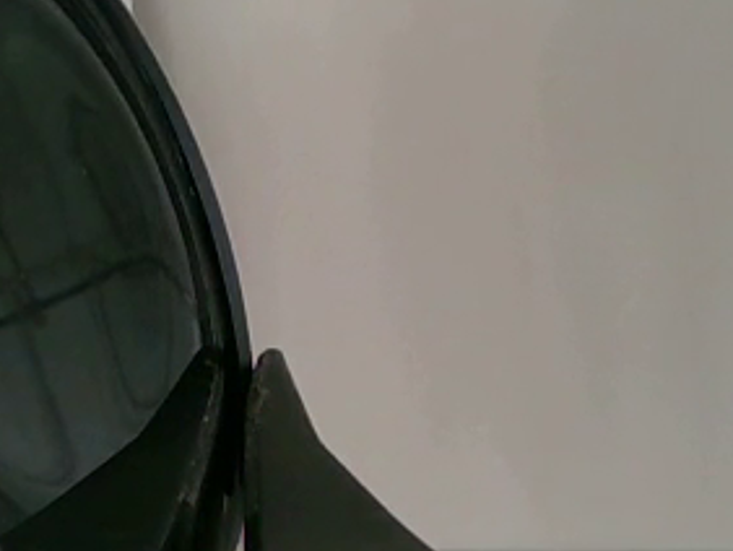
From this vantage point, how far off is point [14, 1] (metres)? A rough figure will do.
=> 0.15 m
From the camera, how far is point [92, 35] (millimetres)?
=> 144 mm
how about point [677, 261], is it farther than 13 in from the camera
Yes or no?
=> Yes
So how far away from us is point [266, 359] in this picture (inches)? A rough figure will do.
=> 6 in
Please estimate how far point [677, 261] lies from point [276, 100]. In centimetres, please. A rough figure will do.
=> 20 cm
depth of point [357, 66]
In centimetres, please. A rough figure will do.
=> 46 cm
